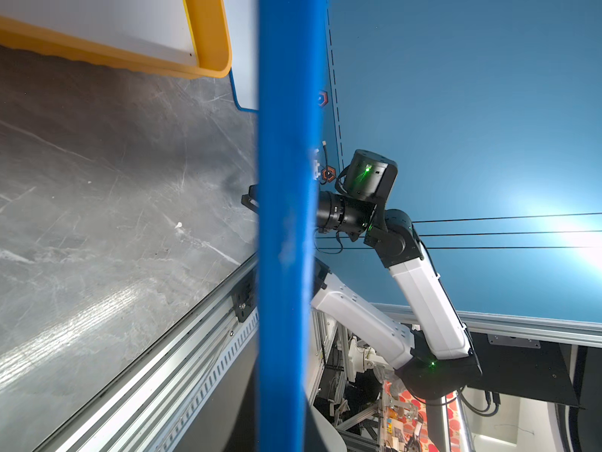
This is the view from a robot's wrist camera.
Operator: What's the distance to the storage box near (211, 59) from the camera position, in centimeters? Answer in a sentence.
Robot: The depth of the storage box near (211, 59) is 36.8 centimeters.
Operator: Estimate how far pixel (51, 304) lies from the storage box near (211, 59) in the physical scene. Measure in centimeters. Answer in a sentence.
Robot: The distance separating the storage box near (211, 59) and pixel (51, 304) is roughly 35.5 centimeters.
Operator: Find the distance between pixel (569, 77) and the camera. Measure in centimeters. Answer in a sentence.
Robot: The z-distance from the camera to pixel (569, 77) is 55.5 centimeters.
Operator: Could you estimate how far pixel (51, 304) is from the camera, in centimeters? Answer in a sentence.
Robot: The estimated depth of pixel (51, 304) from the camera is 21.2 centimeters.
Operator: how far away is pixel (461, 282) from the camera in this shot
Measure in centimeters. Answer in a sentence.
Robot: Pixel (461, 282) sits 72.9 centimeters from the camera.
